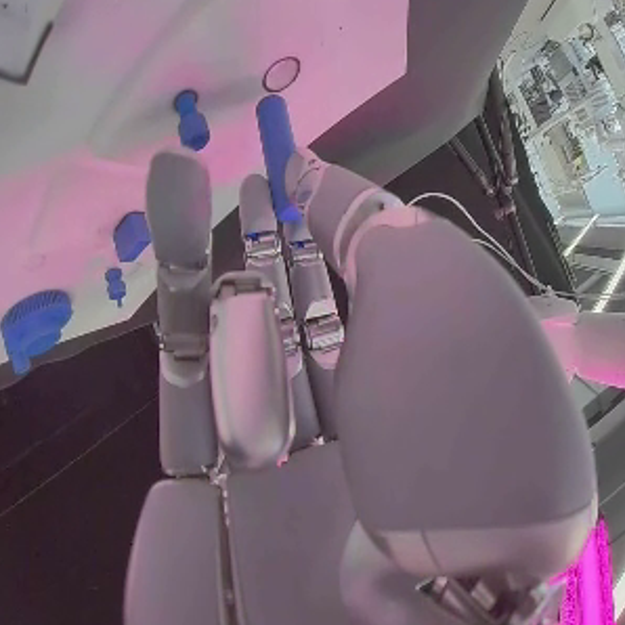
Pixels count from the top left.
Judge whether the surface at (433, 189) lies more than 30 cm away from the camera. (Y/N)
Y
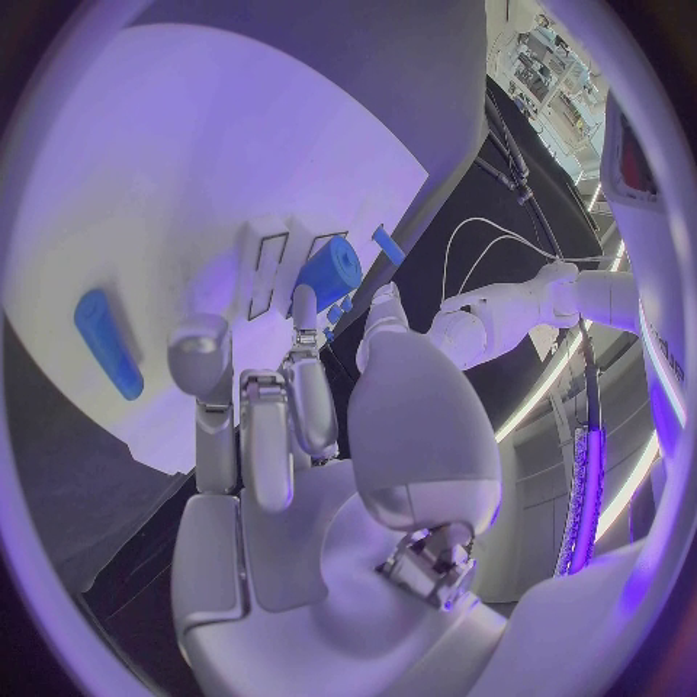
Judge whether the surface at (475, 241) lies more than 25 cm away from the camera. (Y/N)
Y
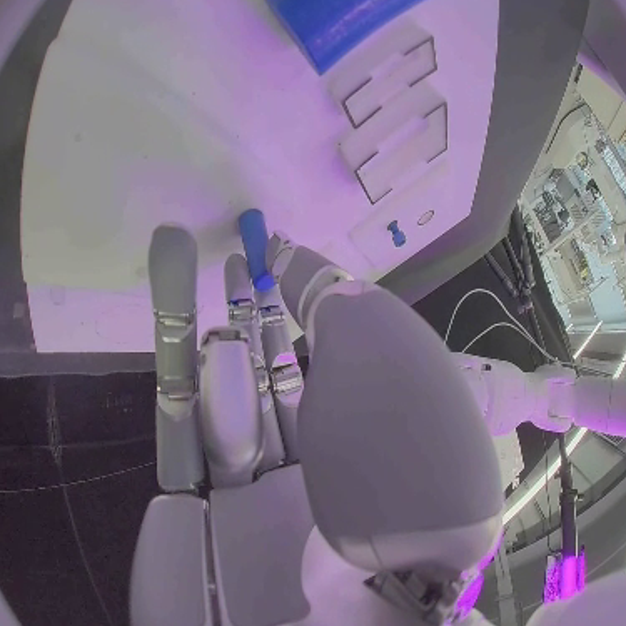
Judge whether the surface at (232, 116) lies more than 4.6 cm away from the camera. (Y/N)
Y
